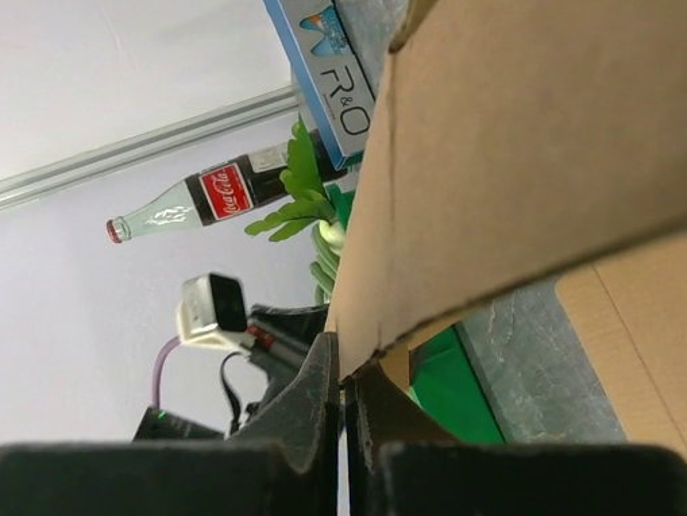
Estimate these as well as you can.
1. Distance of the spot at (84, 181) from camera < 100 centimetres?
yep
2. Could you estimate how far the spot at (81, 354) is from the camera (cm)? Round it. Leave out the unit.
75
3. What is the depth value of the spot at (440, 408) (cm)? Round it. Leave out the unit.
46
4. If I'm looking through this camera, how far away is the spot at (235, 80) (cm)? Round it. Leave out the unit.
78
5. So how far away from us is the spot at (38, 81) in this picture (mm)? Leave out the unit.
633
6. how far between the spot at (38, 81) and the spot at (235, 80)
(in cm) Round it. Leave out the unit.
26
